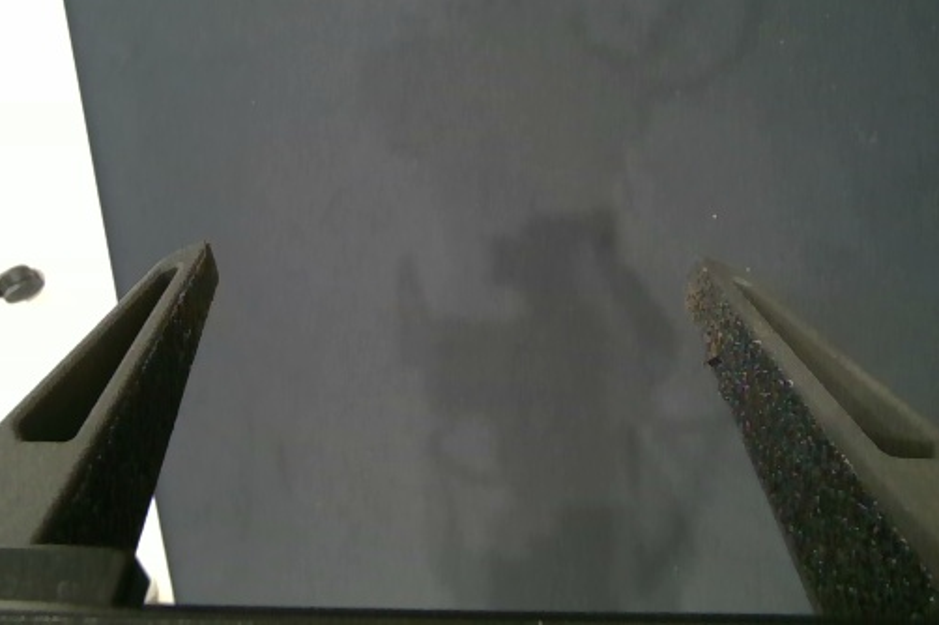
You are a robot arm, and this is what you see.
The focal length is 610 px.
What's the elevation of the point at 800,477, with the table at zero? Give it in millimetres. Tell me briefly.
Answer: It's 209 mm up.
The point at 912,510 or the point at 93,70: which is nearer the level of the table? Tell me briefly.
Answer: The point at 93,70 is lower.
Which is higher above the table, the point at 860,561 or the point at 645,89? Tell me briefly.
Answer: The point at 860,561 is higher.
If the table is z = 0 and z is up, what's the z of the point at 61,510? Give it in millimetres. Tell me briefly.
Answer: Its height is 249 mm.
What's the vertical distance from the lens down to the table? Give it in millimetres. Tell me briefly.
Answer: The camera is at 304 mm.
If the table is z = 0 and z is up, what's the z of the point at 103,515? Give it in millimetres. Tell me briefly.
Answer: Its height is 242 mm.
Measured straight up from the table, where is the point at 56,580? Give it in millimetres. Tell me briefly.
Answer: It's 255 mm up.
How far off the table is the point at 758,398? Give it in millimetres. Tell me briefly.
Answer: It's 197 mm up.
